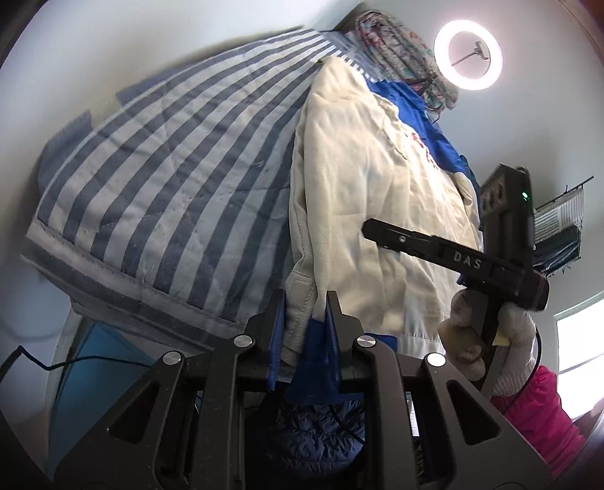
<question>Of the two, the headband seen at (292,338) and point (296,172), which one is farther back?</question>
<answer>not in the image</answer>
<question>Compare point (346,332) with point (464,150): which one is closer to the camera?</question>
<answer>point (346,332)</answer>
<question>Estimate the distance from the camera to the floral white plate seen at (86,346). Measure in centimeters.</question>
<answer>not in this picture</answer>
